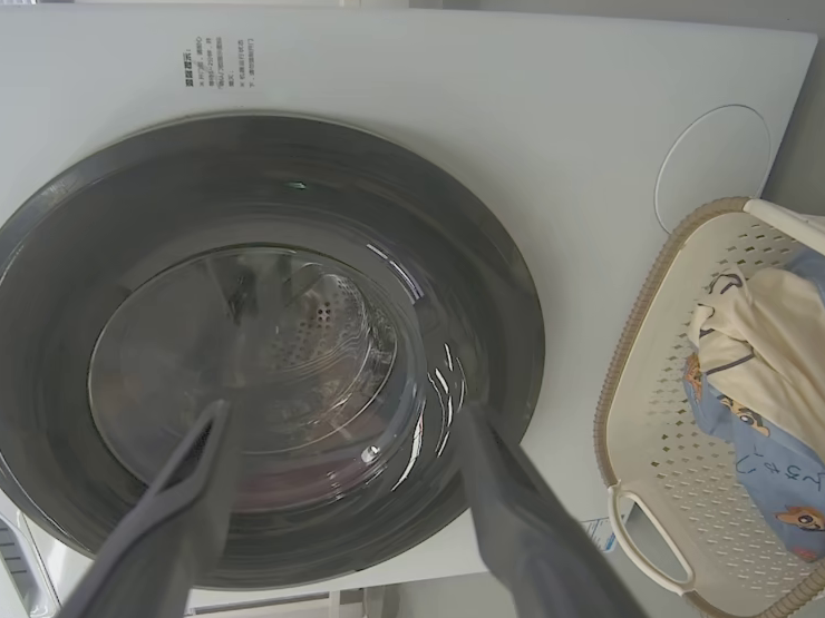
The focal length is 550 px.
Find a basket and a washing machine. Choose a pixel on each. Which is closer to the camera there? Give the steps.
Basket: at (749, 582), depth ≈ 43.0 cm
Washing machine: at (55, 187), depth ≈ 34.5 cm
Compare the depths: 34.5 < 43.0
Answer: washing machine
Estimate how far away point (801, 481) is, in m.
0.35
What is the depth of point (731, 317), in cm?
35.2
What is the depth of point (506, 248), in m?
0.41
